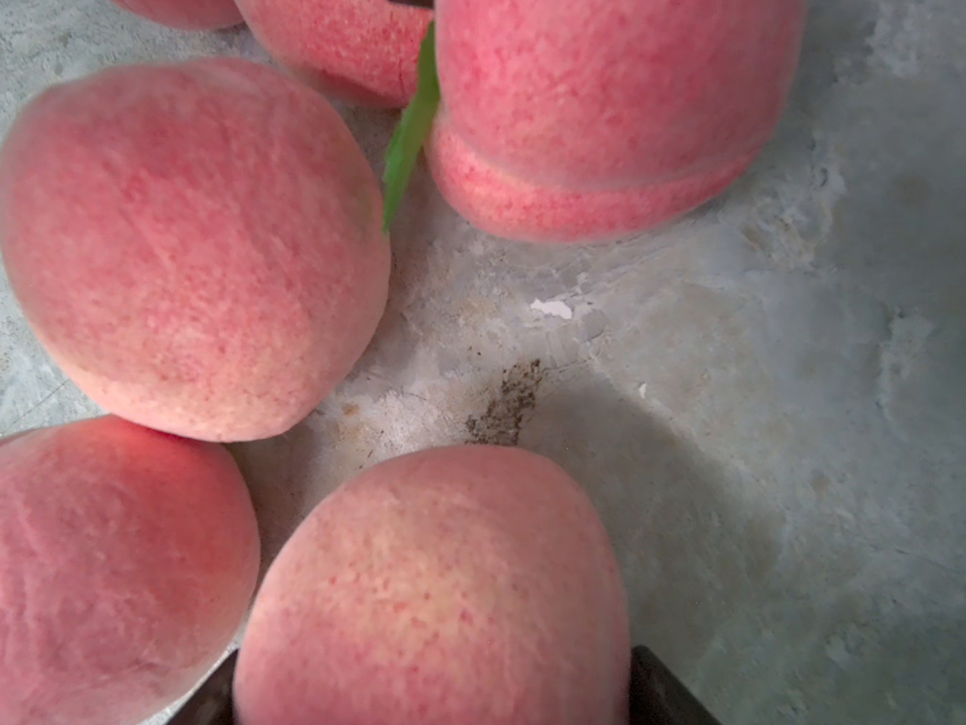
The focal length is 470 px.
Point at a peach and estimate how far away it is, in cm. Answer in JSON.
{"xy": [435, 663], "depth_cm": 6.6}
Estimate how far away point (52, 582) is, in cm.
8.5
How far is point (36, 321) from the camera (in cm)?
8.7
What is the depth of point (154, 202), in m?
0.074
